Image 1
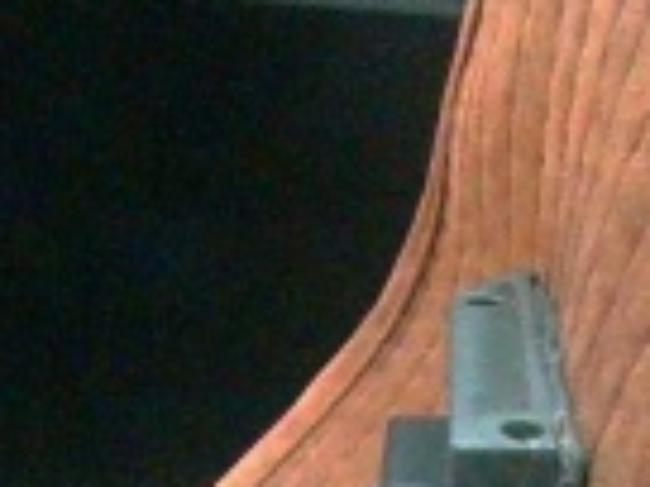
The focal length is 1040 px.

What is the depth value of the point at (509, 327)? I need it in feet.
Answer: 0.4 ft.
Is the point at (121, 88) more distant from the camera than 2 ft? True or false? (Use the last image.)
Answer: True.
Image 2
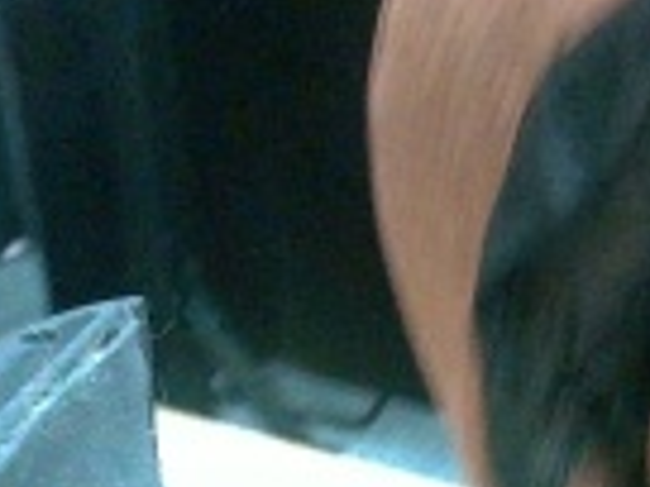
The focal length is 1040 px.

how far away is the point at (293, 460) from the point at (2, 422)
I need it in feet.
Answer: 1.7 ft.
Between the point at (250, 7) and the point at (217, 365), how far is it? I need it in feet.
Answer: 1.8 ft.
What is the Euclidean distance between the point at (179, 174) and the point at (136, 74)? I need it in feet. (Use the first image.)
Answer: 0.4 ft.
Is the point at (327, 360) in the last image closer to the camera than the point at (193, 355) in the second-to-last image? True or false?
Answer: False.
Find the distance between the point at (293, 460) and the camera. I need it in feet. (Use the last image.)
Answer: 2.0 ft.
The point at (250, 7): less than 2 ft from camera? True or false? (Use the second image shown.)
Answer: False.
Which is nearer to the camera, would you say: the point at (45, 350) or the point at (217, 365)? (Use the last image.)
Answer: The point at (45, 350).
